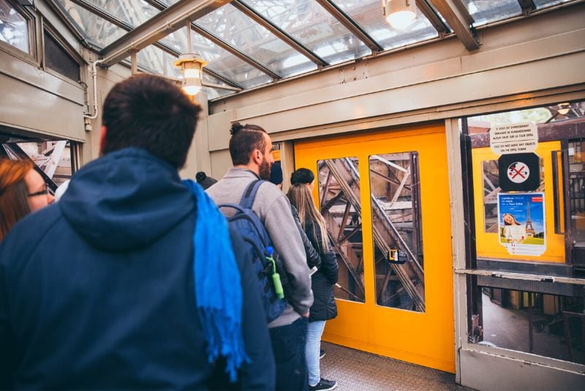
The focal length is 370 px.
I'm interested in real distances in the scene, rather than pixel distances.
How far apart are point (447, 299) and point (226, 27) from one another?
3620 millimetres

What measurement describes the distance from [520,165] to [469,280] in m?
1.12

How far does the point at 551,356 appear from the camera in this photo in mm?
3074

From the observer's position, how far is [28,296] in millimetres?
865

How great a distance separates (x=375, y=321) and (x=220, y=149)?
9.95 ft

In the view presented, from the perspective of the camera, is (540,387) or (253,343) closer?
(253,343)

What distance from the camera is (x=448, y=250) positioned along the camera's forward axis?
361cm

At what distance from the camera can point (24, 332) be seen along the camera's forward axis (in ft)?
2.90

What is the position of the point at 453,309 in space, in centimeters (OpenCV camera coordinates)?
(156, 110, 359)

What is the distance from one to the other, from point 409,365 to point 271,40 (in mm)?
3726

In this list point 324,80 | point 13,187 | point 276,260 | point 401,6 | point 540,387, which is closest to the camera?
point 13,187

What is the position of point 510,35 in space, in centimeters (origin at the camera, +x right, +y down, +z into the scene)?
(185, -135, 313)

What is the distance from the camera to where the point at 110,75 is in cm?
457

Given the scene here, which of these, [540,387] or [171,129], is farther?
[540,387]

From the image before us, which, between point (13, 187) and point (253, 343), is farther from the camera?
point (13, 187)

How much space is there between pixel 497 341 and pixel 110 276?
141 inches

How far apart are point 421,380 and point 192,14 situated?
400 cm

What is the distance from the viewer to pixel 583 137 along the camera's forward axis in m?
2.94

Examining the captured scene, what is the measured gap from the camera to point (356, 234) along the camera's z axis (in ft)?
14.0

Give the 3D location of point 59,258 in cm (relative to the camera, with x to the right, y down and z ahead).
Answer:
(-55, 15, 87)

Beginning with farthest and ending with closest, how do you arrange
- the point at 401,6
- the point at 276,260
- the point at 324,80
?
the point at 324,80, the point at 401,6, the point at 276,260

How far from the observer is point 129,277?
2.91ft

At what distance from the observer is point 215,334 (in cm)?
97
